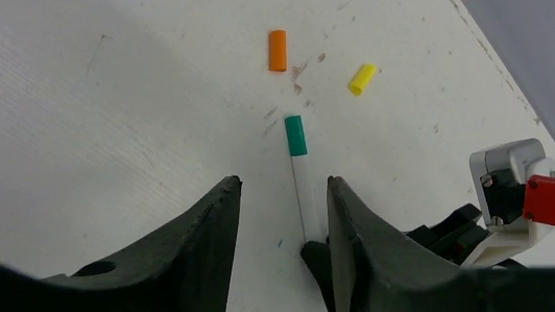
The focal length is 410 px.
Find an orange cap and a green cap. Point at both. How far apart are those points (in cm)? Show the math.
Orange cap: pixel (278, 37), depth ≈ 30.8 cm
Green cap: pixel (294, 122), depth ≈ 31.3 cm
Offset in the image plane ≈ 6.6 cm
Depth offset = 31.3 - 30.8 = 0.5 cm
Total distance = sqrt(offset in the image plane^2 + depth offset^2) = sqrt(6.6^2 + 0.5^2) = 6.6 cm
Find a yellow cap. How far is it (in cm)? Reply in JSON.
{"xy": [363, 77], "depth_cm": 35.7}
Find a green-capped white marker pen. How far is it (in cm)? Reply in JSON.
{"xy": [312, 229], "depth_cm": 32.0}
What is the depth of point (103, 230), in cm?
23.1
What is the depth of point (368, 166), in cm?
36.3
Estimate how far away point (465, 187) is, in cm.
45.3
